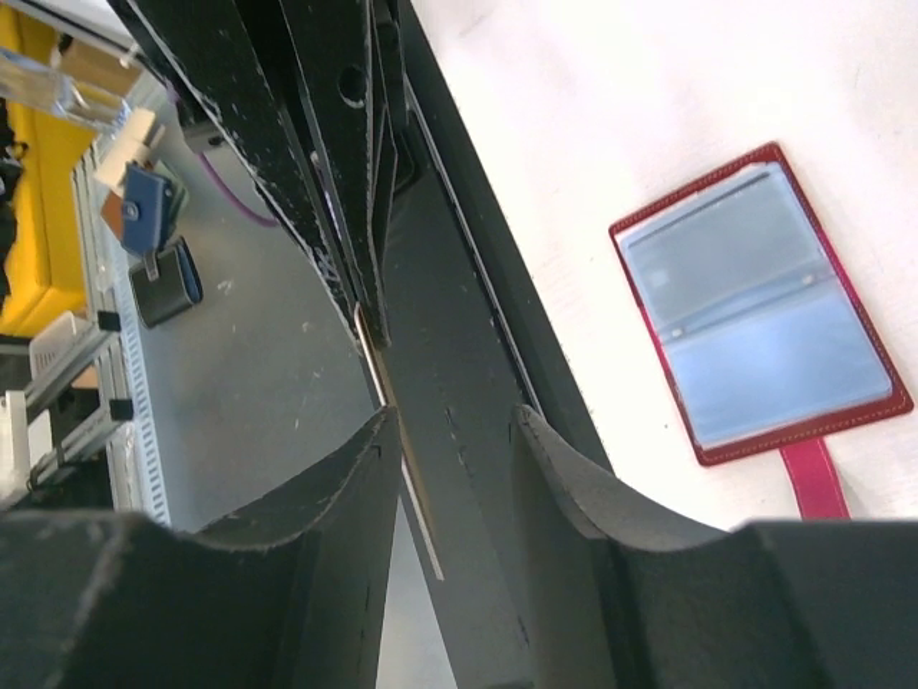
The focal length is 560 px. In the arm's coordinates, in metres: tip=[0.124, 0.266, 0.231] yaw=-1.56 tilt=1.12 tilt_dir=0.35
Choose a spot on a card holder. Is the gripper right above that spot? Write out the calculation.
Card holder: at (776, 359)
Going straight down, the gripper lands at: (670, 421)
Error right in the picture ≈ 0.057 m
Error up in the picture ≈ 0.031 m
Picture right, in the arm's axes = (cos(yaw), sin(yaw)) = (cos(-1.56), sin(-1.56)) = (0.011, -1.000)
Picture up, in the arm's axes = (-sin(yaw), cos(yaw)) = (1.000, 0.011)
Move = error right × picture right + error up × picture up = 0.057 × (0.011, -1.000) + 0.031 × (1.000, 0.011) = (0.032, -0.057) m
Target = tip + move = (0.124, 0.266) + (0.032, -0.057) = (0.156, 0.209) m
Length of the move = √(0.032² + (-0.057)²) = 0.065 m
Lined up (within 0.02 m)? 0.065 ≥ 0.02, so no
